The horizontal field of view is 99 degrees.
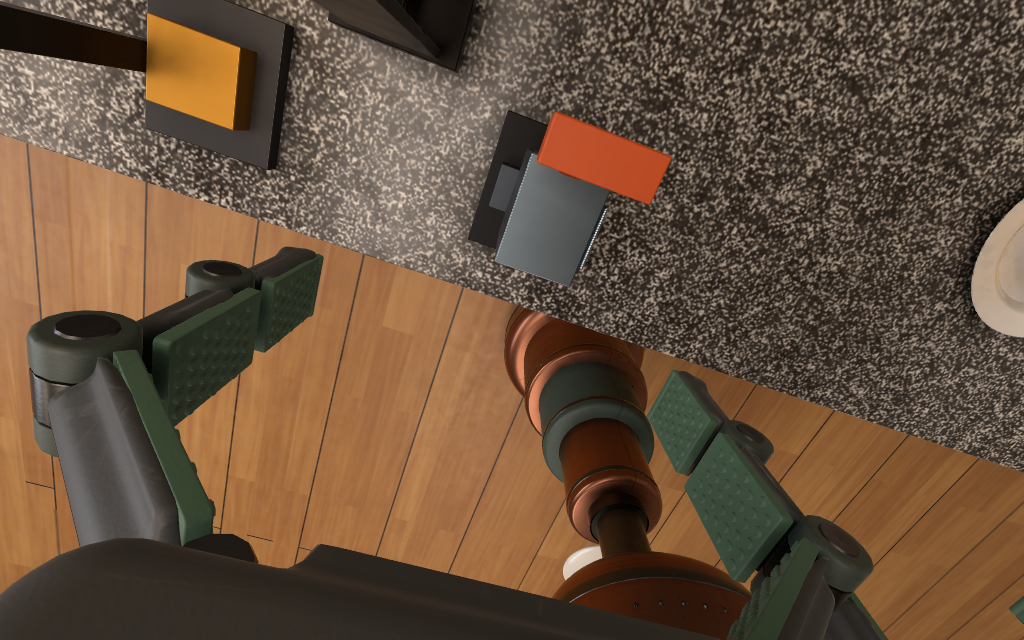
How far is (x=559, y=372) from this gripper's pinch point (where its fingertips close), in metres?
1.145

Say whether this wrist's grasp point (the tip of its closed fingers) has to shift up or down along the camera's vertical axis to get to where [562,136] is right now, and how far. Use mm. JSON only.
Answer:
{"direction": "up", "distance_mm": 137}

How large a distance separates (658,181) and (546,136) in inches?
3.44

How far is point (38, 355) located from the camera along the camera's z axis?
77 mm

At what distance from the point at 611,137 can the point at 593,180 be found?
31 mm

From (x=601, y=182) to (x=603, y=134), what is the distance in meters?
0.032

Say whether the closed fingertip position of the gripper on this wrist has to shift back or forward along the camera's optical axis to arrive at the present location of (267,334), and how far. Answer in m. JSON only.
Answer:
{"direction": "back", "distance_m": 0.038}

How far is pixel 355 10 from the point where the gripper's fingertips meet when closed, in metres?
0.406

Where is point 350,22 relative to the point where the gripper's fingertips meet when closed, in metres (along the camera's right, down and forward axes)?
(-0.189, -0.367, 0.358)

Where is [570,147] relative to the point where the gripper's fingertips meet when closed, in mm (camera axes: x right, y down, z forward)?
(47, -130, 139)

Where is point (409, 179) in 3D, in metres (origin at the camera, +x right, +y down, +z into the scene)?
(-0.154, -0.211, 0.658)

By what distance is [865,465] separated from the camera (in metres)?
2.026

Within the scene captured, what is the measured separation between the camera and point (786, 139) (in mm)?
633

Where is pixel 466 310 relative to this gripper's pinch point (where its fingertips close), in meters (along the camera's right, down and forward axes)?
(-0.175, -0.046, 1.563)

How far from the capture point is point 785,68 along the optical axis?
1.963ft

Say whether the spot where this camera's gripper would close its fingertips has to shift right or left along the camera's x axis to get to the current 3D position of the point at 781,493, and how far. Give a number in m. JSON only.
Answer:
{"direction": "right", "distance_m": 0.079}

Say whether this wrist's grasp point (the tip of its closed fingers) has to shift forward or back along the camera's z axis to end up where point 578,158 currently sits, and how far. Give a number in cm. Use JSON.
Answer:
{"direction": "forward", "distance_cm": 14.2}

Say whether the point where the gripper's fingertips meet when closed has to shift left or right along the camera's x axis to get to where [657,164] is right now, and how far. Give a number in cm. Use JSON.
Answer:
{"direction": "right", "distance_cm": 11.0}

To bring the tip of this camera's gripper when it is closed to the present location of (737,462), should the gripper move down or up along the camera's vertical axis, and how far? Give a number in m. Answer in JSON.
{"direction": "down", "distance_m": 0.033}

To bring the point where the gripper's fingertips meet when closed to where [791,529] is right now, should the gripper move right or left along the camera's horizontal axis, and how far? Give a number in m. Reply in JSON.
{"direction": "right", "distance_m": 0.078}
